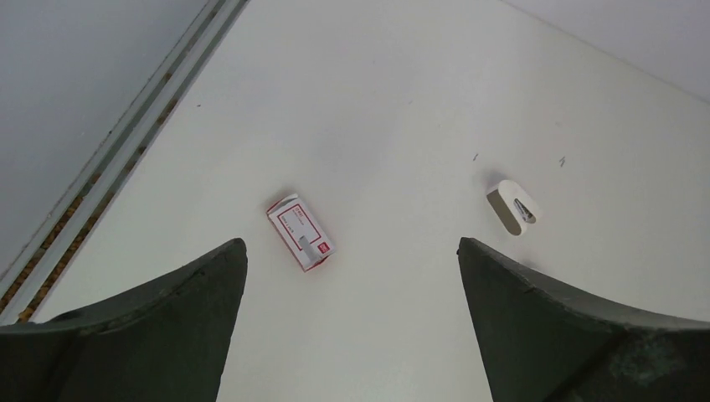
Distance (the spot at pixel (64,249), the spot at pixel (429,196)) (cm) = 37
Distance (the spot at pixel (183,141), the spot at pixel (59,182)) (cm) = 12
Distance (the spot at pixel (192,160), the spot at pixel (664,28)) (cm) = 66
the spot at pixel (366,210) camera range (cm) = 40
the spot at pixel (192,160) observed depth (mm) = 377
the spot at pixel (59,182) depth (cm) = 35
